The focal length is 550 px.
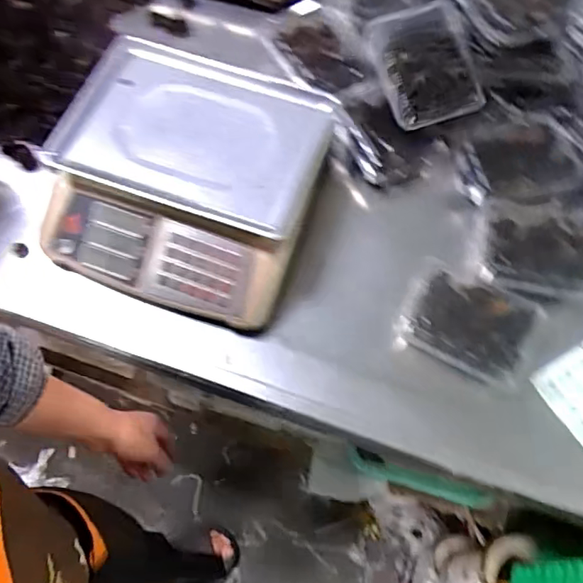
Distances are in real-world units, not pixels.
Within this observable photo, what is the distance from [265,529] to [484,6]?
1.22m

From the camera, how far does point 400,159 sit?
83.7cm

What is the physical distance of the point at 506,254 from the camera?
2.502 ft

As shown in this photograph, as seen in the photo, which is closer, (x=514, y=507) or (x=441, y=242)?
(x=441, y=242)

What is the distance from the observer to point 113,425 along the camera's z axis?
2.098 ft

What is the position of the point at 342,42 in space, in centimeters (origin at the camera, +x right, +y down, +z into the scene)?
(8.5, -41.0, 91.1)

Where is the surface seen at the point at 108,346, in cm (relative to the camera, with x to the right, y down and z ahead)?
(-23.4, 7.1, 71.0)

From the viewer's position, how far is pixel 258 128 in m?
0.78

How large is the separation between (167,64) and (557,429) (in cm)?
73.0

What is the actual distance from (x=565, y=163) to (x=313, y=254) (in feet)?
1.34

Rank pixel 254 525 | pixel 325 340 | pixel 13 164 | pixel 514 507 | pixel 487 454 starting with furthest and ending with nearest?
1. pixel 254 525
2. pixel 514 507
3. pixel 13 164
4. pixel 325 340
5. pixel 487 454

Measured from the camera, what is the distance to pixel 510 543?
0.87 meters

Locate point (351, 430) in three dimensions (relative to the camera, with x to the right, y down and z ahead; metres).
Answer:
(0.074, 0.171, 0.680)

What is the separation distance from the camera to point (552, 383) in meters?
0.74

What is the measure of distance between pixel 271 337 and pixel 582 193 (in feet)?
1.69

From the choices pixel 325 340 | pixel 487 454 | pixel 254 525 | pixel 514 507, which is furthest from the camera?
pixel 254 525

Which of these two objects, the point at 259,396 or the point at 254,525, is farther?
the point at 254,525

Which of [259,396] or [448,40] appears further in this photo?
[448,40]

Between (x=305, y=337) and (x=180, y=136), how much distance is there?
0.33 metres

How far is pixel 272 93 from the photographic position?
2.591ft

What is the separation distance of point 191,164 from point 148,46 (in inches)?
8.28

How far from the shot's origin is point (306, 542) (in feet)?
4.52

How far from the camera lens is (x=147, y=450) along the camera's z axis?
2.199 ft
